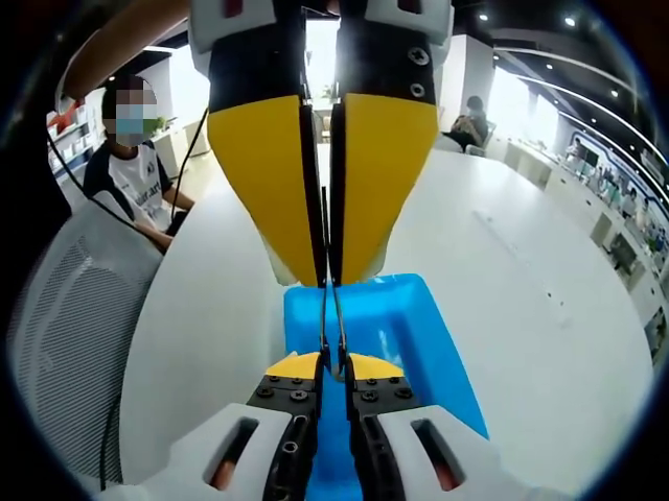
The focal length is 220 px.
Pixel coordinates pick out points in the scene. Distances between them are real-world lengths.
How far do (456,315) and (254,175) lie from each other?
24.5 cm

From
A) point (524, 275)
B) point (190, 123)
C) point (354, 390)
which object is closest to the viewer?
point (354, 390)

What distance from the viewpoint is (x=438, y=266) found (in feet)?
0.892

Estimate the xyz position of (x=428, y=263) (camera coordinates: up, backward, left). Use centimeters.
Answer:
(-1.1, -27.5, -12.1)

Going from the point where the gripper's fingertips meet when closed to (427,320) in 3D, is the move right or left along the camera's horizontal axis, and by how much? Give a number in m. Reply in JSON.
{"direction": "right", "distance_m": 0.073}

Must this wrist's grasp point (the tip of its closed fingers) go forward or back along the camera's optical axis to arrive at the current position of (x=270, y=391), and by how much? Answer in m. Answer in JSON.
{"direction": "back", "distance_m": 0.060}

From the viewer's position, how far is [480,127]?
1.641m

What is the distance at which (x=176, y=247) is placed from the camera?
0.288 m

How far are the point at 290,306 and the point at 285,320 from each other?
0.012 metres

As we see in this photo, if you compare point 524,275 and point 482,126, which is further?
point 482,126

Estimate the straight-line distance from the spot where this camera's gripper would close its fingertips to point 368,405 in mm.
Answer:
65

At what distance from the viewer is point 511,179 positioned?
61.0cm

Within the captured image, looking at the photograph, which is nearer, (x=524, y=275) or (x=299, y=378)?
(x=299, y=378)

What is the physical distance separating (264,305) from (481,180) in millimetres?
668

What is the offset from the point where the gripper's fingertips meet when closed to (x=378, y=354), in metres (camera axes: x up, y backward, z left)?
(-0.029, -0.059, -0.034)

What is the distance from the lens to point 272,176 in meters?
0.043

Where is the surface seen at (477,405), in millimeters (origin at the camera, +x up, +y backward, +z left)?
(-100, -99, -94)

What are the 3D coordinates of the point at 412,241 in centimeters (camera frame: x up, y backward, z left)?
(2.0, -30.8, -11.0)

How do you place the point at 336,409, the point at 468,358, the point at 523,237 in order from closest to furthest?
the point at 336,409, the point at 468,358, the point at 523,237

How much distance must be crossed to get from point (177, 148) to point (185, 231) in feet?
10.378

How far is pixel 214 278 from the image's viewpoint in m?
0.248

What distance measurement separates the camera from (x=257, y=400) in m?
0.061

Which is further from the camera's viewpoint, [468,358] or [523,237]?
[523,237]

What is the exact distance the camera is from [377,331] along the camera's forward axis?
0.662 ft

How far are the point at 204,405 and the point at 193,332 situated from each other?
0.082m

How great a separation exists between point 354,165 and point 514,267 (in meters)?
0.363

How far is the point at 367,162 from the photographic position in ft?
0.139
